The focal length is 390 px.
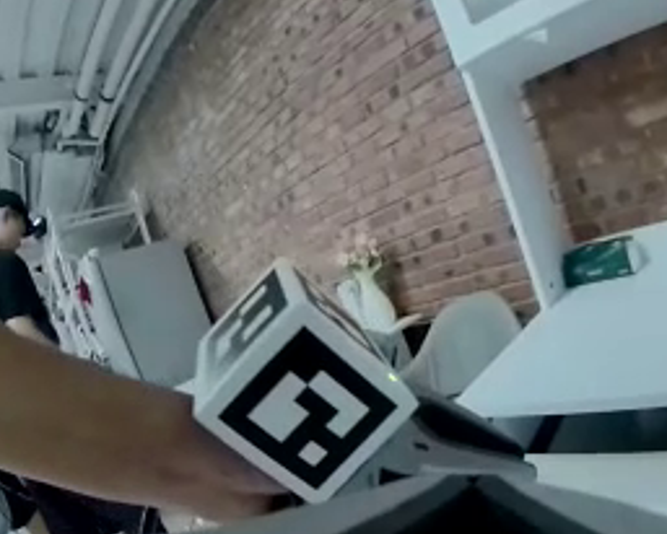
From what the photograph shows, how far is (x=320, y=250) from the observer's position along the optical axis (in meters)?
1.632

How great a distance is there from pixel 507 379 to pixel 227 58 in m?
1.897

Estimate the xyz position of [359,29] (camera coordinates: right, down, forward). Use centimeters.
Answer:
(4.5, -79.5, 122.5)

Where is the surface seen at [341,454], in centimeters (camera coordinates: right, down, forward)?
(0.0, 7.7, 15.5)

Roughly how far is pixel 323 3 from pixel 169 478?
1.543m

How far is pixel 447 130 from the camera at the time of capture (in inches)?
42.72

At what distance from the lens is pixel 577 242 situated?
0.875m

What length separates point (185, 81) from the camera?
2127mm

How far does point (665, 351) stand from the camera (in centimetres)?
32.9

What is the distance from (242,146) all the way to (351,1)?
848 mm

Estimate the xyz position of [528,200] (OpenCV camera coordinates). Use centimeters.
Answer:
(39.8, -14.4, 73.7)

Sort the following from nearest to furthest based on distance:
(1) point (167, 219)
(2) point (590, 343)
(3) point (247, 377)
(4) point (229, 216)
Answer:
1. (3) point (247, 377)
2. (2) point (590, 343)
3. (4) point (229, 216)
4. (1) point (167, 219)

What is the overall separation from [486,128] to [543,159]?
32.0cm

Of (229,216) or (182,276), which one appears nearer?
(229,216)

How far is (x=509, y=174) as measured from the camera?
703 mm

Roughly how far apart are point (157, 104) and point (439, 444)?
9.142 feet

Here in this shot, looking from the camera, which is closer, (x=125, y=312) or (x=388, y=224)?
(x=388, y=224)

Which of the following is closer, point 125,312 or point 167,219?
point 125,312

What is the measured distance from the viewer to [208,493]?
0.175m

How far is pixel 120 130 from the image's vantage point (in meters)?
3.012

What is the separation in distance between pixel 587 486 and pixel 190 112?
2.361 metres

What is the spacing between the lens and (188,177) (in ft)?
7.596

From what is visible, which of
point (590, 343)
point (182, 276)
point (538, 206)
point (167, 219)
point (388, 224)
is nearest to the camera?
point (590, 343)
